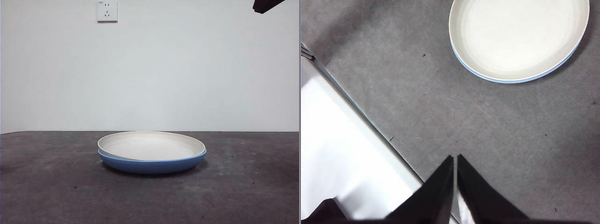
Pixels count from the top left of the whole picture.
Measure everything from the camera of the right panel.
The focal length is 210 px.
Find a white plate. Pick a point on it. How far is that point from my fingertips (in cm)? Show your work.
Where the fingertips would meet: pixel (455, 161), depth ≈ 12.3 cm
White plate: pixel (518, 35), depth ≈ 33.5 cm
Forward = object depth - fingertip depth = 33.5 - 12.3 = 21.2 cm
Right of the fingertips ≈ 10.1 cm
Down from the fingertips ≈ -15.0 cm
Straight-line distance = sqrt(forward^2 + right^2 + down^2) = sqrt(21.2^2 + 10.1^2 + (-15.0)^2) = 27.9 cm
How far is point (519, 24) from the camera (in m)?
0.338
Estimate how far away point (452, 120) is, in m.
0.339
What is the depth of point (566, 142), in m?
0.289
